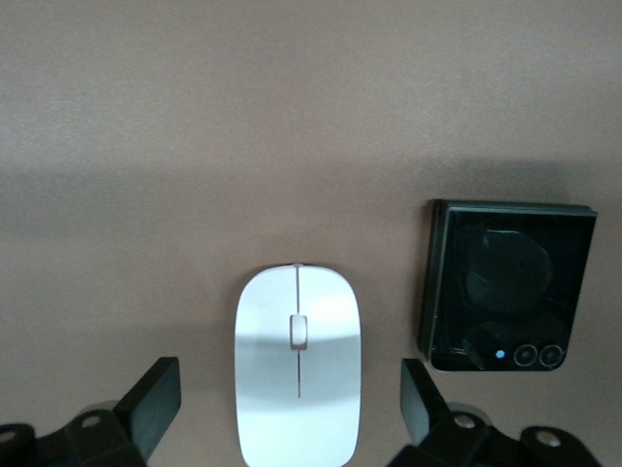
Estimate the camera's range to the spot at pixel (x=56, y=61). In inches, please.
6.2
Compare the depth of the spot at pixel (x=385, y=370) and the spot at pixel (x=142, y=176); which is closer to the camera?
spot at pixel (x=142, y=176)
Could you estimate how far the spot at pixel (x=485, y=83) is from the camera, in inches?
6.7
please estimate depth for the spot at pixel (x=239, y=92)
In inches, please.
6.4
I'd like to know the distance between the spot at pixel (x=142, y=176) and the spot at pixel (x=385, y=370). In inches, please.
6.0
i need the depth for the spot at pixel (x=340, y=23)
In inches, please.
6.3
